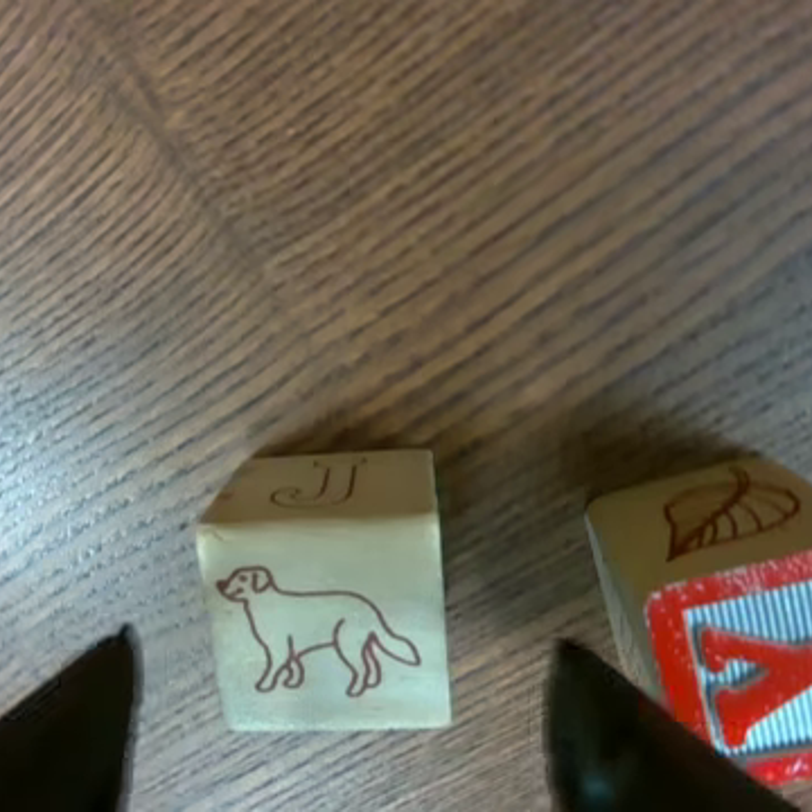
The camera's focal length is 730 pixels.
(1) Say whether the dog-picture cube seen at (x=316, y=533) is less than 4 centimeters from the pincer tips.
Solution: yep
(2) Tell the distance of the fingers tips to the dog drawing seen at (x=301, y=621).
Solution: Roughly 1.0 centimeters.
